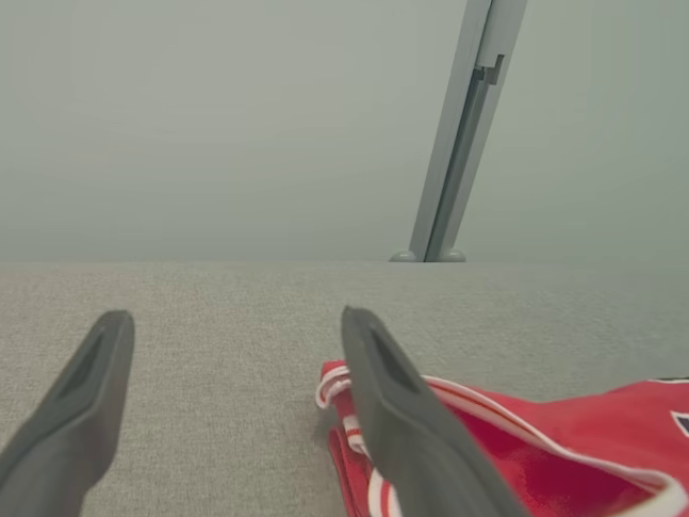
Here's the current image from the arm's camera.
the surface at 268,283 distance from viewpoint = 38.4 centimetres.
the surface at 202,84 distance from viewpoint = 59.4 centimetres.
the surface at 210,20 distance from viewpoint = 57.0 centimetres.
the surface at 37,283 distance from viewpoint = 34.2 centimetres.
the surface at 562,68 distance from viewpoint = 72.5 centimetres.
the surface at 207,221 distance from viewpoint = 66.5 centimetres.
